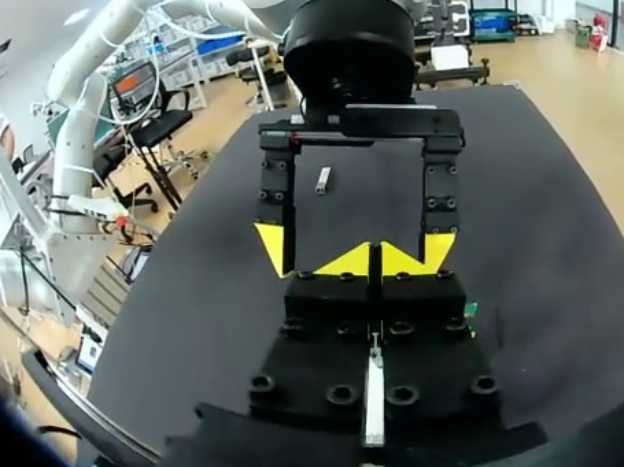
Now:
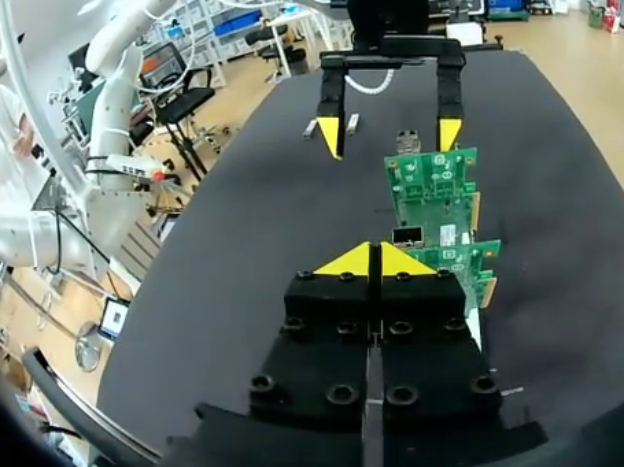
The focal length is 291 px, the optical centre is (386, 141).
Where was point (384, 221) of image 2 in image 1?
hidden
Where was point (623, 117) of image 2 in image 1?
[614, 140]
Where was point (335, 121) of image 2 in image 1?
[280, 224]
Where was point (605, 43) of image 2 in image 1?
[592, 62]
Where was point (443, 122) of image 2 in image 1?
[430, 231]
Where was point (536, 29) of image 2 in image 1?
[523, 50]
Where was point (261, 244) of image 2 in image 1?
[218, 327]
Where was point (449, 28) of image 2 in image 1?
[433, 50]
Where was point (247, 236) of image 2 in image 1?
[204, 315]
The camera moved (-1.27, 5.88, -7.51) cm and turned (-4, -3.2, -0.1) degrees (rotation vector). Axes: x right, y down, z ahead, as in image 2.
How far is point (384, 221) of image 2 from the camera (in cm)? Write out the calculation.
Same point in image 1: hidden, so can't triangulate
Estimated depth: about 33.7 cm
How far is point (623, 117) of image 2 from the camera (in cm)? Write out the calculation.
Same point in image 1: (614, 140)
Lens distortion: too large to triangulate
Estimated depth: about 143.4 cm
